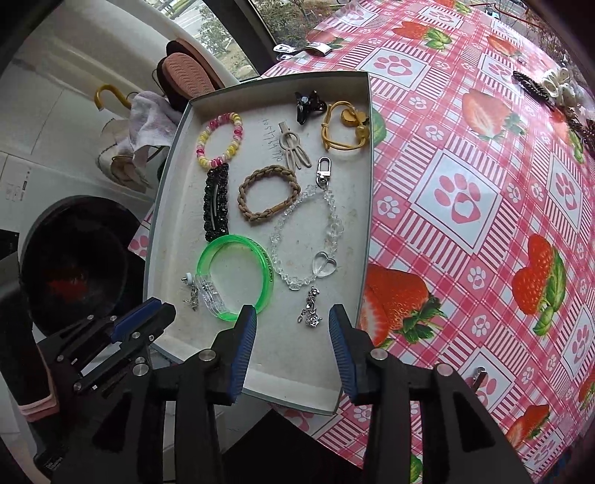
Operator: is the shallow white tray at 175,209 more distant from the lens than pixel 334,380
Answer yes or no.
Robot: yes
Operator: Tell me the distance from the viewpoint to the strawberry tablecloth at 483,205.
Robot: I'd estimate 14.5 centimeters.
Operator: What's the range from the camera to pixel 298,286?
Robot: Somewhere near 18.8 centimeters.
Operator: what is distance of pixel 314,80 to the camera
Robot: The camera is 17.8 centimeters from pixel 314,80.
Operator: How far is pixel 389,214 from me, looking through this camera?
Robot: Roughly 17.5 centimeters.
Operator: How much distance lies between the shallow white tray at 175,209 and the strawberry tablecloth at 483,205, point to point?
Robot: Best guess: 31.9 centimeters.
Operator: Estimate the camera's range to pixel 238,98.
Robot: The camera is 21.4 centimeters from pixel 238,98.
